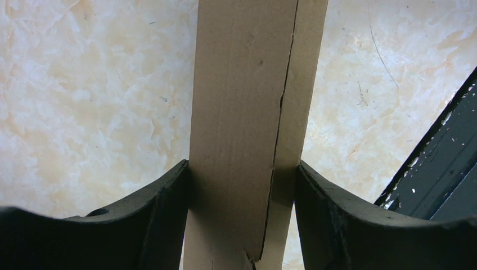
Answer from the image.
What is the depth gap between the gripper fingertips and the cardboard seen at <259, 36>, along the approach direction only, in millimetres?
17 mm or so.
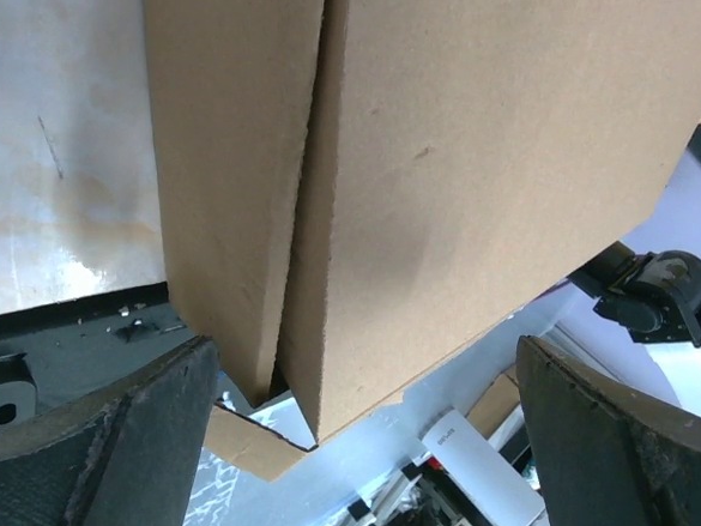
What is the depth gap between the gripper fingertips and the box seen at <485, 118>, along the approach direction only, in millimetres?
34 mm or so.
